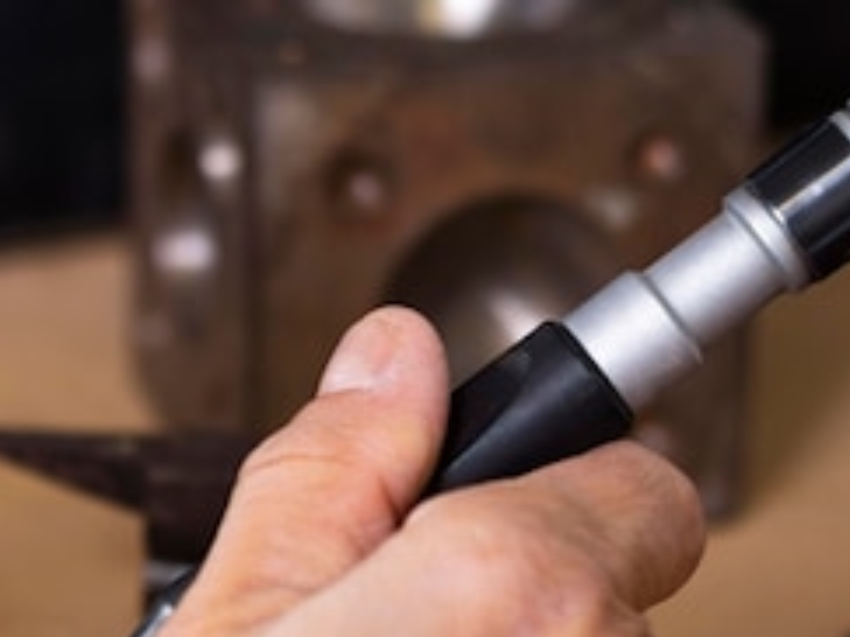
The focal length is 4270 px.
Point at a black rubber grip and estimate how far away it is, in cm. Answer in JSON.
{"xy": [529, 411], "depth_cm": 82.8}
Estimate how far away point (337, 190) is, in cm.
116.8
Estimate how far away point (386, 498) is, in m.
0.820
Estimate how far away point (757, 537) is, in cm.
119.5
